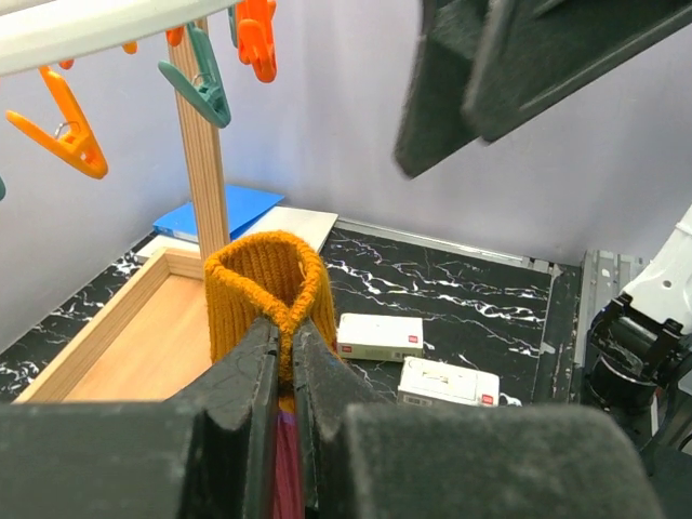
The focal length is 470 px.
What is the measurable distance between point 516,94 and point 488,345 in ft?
1.87

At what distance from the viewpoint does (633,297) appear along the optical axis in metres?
0.50

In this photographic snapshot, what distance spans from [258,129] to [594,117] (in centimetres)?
56.2

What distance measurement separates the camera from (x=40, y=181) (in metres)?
0.65

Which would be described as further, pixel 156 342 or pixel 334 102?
pixel 334 102

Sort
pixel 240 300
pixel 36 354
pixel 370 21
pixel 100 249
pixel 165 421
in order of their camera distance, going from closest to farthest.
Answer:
pixel 165 421, pixel 240 300, pixel 36 354, pixel 370 21, pixel 100 249

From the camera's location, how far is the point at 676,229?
47.2 cm

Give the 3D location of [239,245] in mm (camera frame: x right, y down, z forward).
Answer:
(-34, -4, 146)

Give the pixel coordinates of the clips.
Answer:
[64, 134]

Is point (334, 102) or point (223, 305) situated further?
point (334, 102)

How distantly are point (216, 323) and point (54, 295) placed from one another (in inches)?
27.94

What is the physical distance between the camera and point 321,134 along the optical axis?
86.0 centimetres

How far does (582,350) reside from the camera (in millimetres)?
652

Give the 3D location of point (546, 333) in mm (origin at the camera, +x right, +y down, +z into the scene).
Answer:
(275, 103, 680)

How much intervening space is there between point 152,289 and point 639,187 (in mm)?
749

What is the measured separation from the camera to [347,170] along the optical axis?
0.88 metres

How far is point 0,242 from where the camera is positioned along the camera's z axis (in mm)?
611

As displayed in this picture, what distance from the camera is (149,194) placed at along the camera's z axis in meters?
0.86
